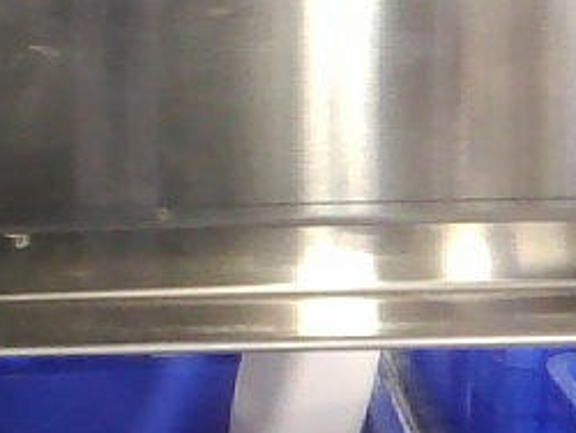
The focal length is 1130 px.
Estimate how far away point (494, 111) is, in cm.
24.8
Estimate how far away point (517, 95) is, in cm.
24.8
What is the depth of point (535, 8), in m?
0.243
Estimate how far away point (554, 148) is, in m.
0.251
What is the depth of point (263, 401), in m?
0.847
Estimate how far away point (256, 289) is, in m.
0.291
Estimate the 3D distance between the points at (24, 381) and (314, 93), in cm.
66.0
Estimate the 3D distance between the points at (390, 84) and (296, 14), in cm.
2.6
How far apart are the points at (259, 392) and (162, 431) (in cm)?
8.3
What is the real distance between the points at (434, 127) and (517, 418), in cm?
79.5
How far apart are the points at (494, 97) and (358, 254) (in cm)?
5.9
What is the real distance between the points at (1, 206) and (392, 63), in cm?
9.1
